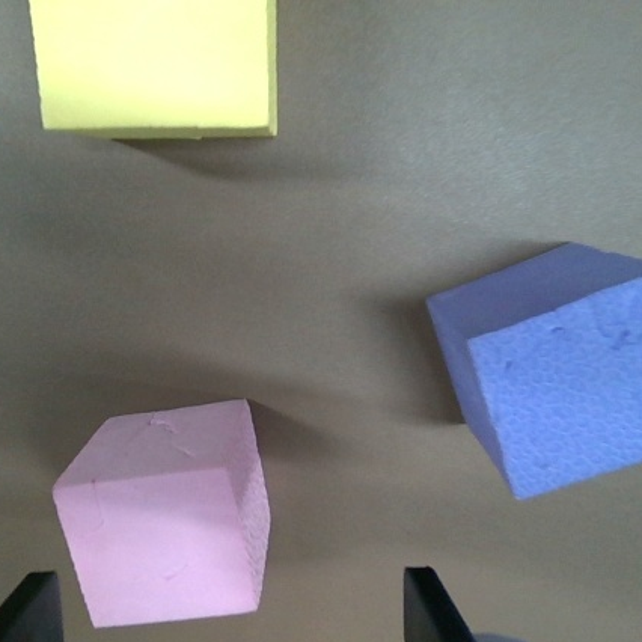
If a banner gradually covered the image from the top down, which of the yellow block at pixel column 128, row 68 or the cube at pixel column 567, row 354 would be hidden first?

the yellow block

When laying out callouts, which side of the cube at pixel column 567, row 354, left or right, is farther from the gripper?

right

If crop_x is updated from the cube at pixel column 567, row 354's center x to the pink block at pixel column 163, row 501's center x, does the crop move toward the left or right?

left

